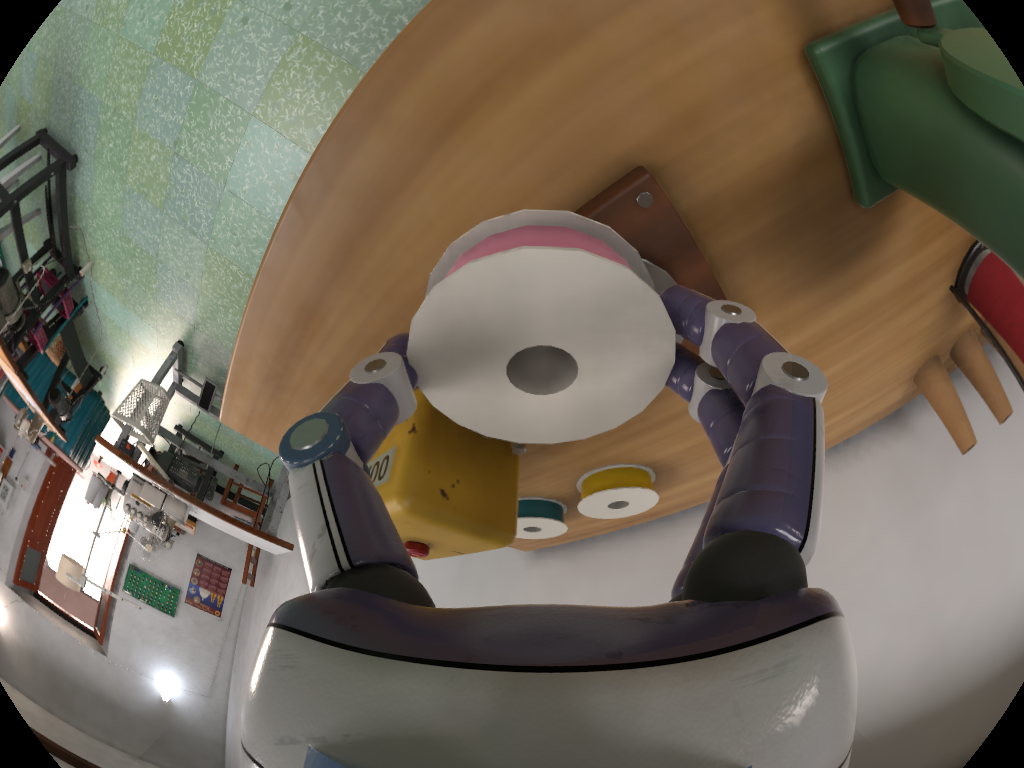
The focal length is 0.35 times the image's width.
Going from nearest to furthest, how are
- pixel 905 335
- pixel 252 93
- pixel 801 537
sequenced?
1. pixel 801 537
2. pixel 905 335
3. pixel 252 93

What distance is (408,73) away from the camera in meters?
0.11

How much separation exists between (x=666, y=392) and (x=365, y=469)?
231 millimetres

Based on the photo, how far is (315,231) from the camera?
0.547 feet

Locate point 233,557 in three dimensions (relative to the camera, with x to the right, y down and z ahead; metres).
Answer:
(-3.306, 2.059, 2.973)

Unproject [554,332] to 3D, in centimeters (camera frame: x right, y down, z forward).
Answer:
(1.3, -1.5, 10.4)

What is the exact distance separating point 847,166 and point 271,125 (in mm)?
1263

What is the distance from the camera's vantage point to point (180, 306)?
1.21 meters

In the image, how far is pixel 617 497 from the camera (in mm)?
343

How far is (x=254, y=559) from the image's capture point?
2.39m

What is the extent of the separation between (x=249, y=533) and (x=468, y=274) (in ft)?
6.41

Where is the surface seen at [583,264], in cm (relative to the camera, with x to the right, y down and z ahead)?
(1.8, -3.0, 8.6)

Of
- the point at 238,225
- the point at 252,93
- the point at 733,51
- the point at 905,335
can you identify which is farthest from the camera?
the point at 238,225

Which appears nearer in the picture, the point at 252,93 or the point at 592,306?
the point at 592,306

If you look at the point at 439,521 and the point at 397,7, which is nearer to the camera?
the point at 439,521

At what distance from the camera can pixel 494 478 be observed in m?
0.22

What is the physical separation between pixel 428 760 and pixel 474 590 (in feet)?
2.56

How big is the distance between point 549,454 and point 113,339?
3073mm

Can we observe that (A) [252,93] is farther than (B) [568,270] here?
Yes

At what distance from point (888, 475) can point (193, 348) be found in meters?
2.56

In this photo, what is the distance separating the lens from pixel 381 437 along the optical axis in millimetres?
99

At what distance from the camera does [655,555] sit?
45.8 centimetres

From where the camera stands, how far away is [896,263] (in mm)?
138
